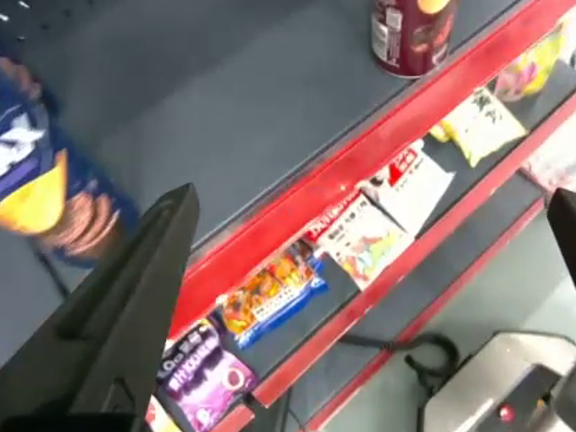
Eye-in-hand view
In this image, the depth of the surface at (362,190) is roughly 78.8 centimeters.
Between the surface at (524,226) and the surface at (32,119), the nearer to the camera turns out to be the surface at (32,119).
The camera is separated from the surface at (285,35) by 42.7 centimeters.
Measured from the camera, the closer of the surface at (569,309) and the surface at (32,424) is the surface at (32,424).
From where the picture was taken, the surface at (259,299) is about 71.4 centimeters away.
A straight line from the surface at (524,226) to the surface at (569,309) would be 26.2 centimeters long.
